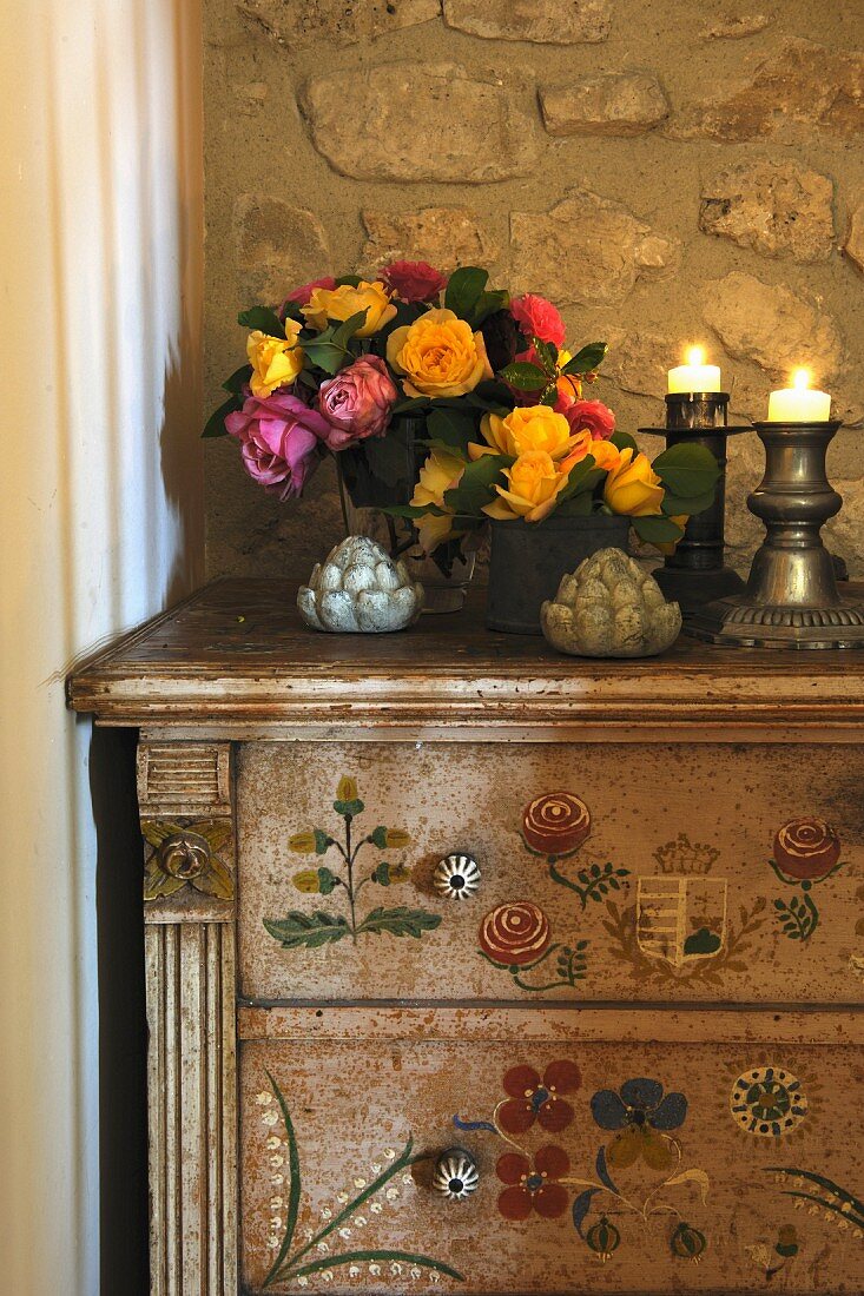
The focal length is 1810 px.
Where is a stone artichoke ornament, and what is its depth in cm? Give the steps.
Pixel: (609, 610)
Edges: (542, 606), (680, 614)
Apparent size = sqrt((680 - 542)^2 + (614 - 606)^2) = 138 px
Actual size ≈ 9.6 cm
Distance from the camera = focal length * actual size / apparent size = 1810 * 9.6 / 138 = 125.9 cm
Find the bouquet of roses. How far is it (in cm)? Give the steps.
Pixel: (453, 401)
Edges: (246, 354), (713, 482)
Apparent size = sqrt((713 - 246)^2 + (482 - 354)^2) = 484 px
Actual size ≈ 38.0 cm
Distance from the camera = focal length * actual size / apparent size = 1810 * 38.0 / 484 = 142.1 cm
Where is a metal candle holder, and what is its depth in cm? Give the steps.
Pixel: (707, 527)
Edges: (697, 607), (699, 391)
Apparent size = sqrt((699 - 697)^2 + (607 - 391)^2) = 216 px
Actual size ≈ 18.0 cm
Distance from the camera = focal length * actual size / apparent size = 1810 * 18.0 / 216 = 150.8 cm
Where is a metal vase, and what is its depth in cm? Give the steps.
Pixel: (541, 562)
Edges: (487, 608), (607, 514)
Apparent size = sqrt((607 - 487)^2 + (608 - 514)^2) = 152 px
Actual size ≈ 11.6 cm
Distance from the camera = focal length * actual size / apparent size = 1810 * 11.6 / 152 = 138.1 cm
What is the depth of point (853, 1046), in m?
1.27
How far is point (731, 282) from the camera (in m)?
1.72
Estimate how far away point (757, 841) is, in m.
1.26
